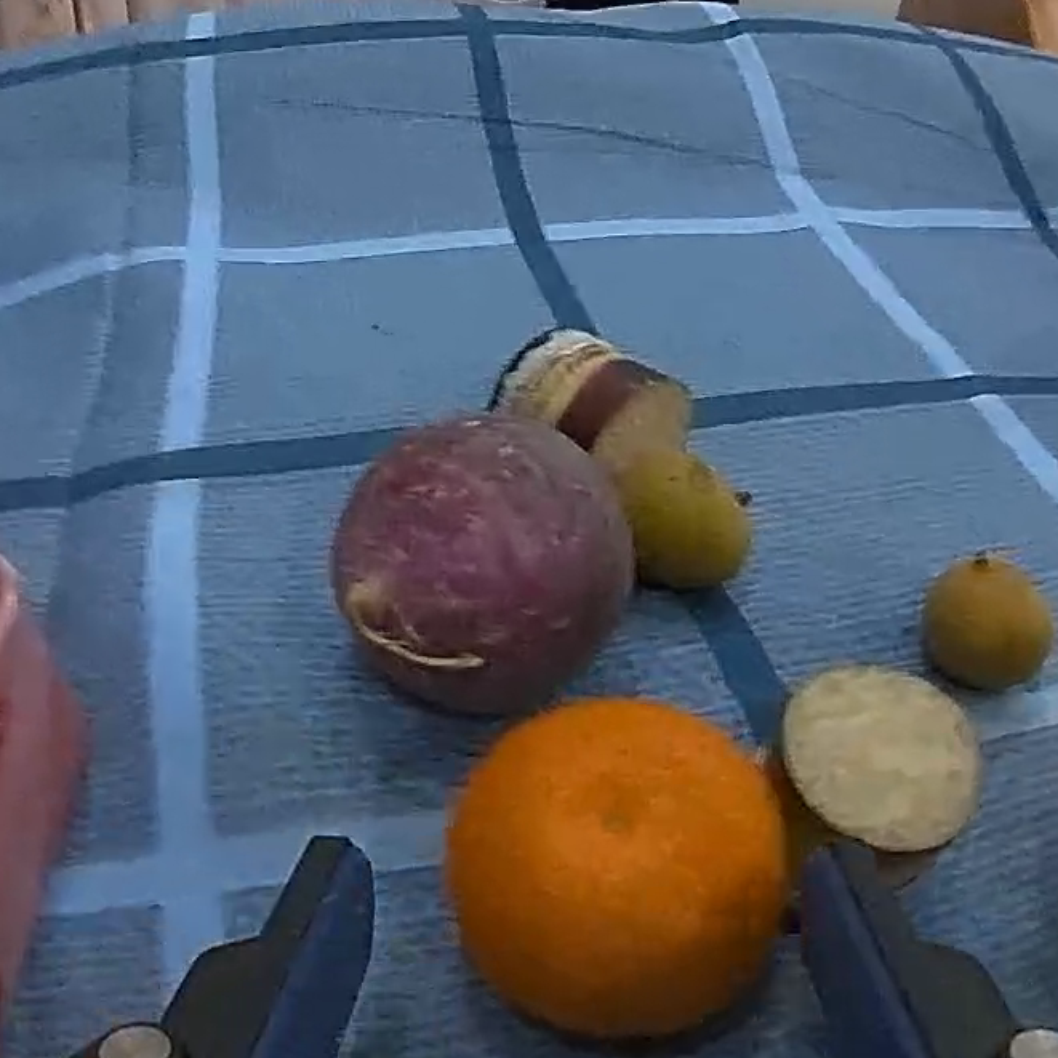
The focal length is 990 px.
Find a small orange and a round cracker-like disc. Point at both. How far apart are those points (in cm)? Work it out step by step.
Small orange: pixel (618, 836), depth ≈ 11.6 cm
Round cracker-like disc: pixel (876, 743), depth ≈ 14.1 cm
Gap across the image ≈ 4.0 cm
Depth gap = 14.1 - 11.6 = 2.5 cm
Distance = √(gap across the image² + depth gap²) = √(4.0² + 2.5²) = 4.7 cm
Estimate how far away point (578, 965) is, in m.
0.115
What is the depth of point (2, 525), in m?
0.198
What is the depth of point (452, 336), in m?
0.258
